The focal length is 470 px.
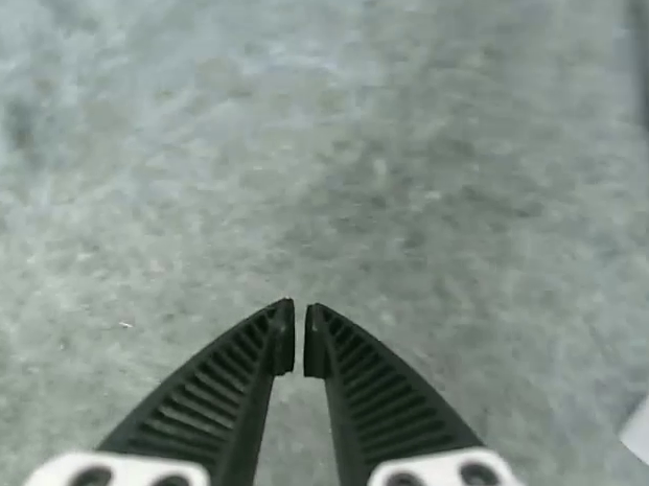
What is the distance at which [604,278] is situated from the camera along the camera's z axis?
16.6cm

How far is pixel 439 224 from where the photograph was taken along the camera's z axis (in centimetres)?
16.4

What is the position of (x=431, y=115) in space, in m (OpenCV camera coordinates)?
(0.037, -0.044, 0.162)

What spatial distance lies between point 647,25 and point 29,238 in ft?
0.741

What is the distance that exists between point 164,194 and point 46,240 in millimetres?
42

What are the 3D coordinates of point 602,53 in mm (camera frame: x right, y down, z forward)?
(98, -66, 163)

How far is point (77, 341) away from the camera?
0.163 meters

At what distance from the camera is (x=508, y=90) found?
0.163m

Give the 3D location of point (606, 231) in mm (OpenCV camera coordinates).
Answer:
(100, -4, 165)

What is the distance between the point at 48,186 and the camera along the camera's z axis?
0.529 ft

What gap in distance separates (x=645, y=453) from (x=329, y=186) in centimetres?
15.0

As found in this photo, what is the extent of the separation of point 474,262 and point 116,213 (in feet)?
0.408

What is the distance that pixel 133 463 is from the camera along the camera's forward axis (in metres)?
0.074

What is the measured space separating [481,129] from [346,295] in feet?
0.245

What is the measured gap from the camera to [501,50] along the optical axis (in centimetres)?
16.2

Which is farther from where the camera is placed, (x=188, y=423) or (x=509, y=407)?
(x=509, y=407)

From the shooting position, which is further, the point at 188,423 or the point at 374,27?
the point at 374,27

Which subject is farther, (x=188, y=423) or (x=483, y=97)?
(x=483, y=97)

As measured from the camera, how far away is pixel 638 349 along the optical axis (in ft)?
0.548

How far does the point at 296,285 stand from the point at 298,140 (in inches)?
1.97

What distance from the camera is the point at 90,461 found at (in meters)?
0.073
